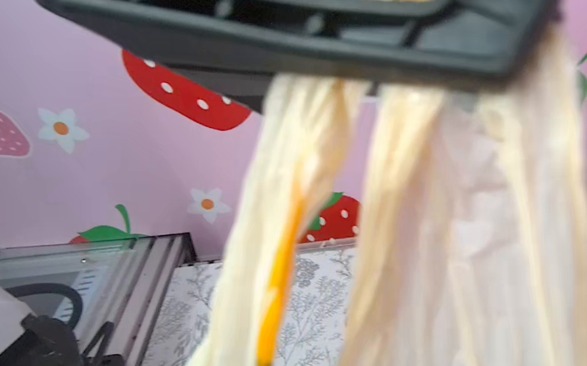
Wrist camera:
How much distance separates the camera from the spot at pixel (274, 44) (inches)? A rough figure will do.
3
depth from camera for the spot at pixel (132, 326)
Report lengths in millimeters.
608
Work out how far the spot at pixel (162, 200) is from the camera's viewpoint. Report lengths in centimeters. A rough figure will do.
72
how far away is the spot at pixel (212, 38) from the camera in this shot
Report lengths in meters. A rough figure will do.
0.08
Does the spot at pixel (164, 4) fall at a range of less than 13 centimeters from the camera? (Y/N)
Y
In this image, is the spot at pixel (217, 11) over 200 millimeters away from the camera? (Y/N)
N
